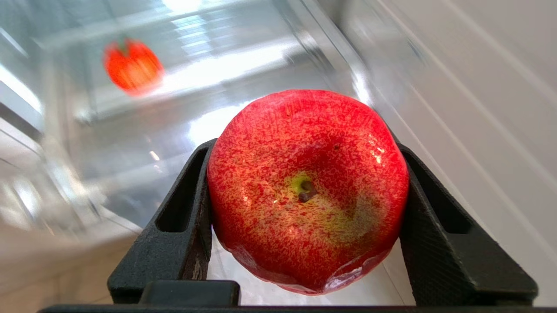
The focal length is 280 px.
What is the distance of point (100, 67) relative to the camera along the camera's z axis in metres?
0.46

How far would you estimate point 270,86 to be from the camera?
20.22 inches

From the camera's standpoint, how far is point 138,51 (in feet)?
1.41

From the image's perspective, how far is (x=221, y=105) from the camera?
19.56 inches

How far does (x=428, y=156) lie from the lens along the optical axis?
0.39m

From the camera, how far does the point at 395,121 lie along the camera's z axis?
0.42 metres

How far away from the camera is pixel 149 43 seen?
48.5cm
